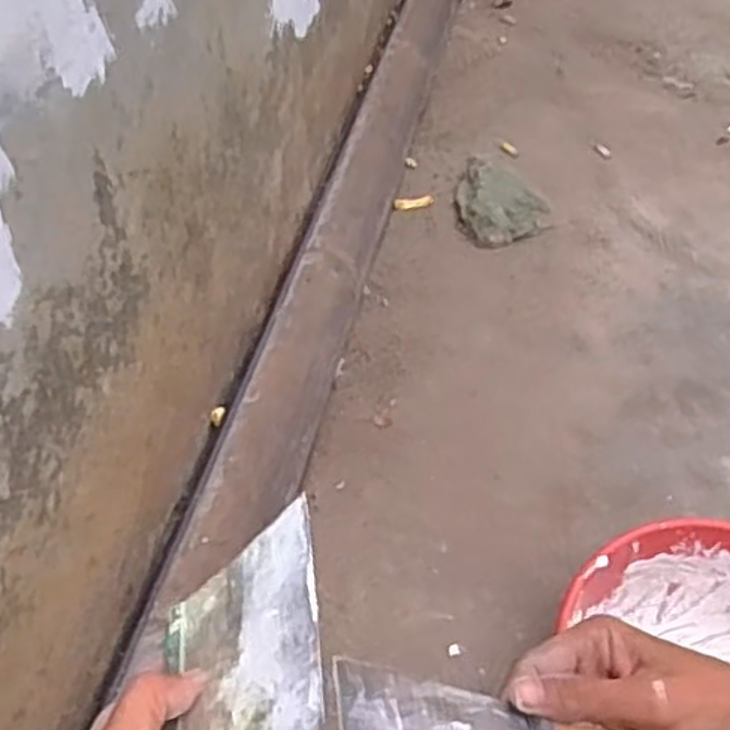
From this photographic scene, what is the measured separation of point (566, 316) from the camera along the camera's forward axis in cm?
100.3

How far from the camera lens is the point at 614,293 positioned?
3.366ft

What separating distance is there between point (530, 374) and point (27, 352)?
596 mm

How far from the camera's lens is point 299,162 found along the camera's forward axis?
93.9 cm

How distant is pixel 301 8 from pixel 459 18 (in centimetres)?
68.5

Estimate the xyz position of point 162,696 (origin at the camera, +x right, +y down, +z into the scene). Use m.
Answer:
(-0.075, 0.124, 0.332)

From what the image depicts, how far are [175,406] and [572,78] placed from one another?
3.007ft

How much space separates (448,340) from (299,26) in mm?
359

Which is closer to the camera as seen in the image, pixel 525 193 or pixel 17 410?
pixel 17 410

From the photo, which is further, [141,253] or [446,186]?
[446,186]

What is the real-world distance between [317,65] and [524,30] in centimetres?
60.1

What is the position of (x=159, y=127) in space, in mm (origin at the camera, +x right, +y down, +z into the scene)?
(-132, -153, 572)

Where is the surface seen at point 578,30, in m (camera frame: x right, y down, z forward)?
(0.353, -0.554, 1.424)

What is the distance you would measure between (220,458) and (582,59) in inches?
37.32

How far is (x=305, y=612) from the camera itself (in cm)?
32.1

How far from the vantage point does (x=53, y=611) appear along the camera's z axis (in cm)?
55.9

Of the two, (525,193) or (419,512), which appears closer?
(419,512)

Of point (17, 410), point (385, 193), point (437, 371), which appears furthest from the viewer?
point (385, 193)

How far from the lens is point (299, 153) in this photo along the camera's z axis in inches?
36.78

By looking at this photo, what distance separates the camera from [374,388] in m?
0.925

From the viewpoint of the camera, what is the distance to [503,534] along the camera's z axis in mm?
808

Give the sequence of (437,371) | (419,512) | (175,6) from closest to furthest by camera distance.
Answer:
1. (175,6)
2. (419,512)
3. (437,371)

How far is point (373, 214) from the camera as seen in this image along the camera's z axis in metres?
1.001
